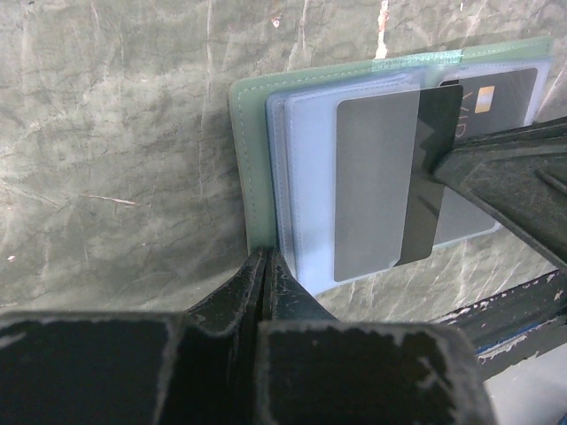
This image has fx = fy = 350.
In terms of distance from the camera, does the surface at <421, 193> exceed the surface at <401, 306>? Yes or no?
No

